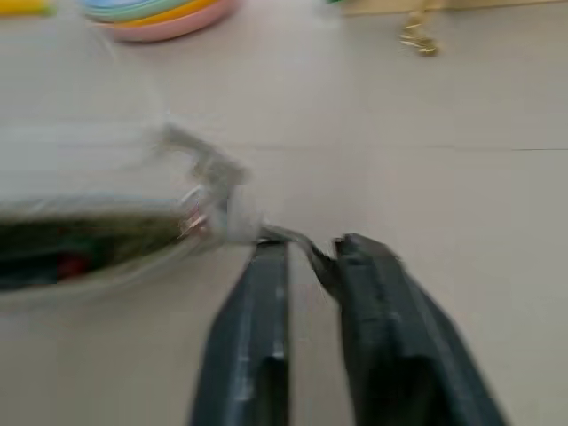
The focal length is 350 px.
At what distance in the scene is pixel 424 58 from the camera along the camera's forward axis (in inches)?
11.45

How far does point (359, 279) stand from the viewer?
7.3cm

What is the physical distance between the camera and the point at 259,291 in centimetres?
6.9

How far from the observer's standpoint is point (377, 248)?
3.27 inches

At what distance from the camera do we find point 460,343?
0.064 meters

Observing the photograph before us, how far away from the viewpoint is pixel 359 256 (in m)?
0.079

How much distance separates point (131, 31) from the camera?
13.85 inches

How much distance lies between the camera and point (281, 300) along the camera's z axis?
66 millimetres
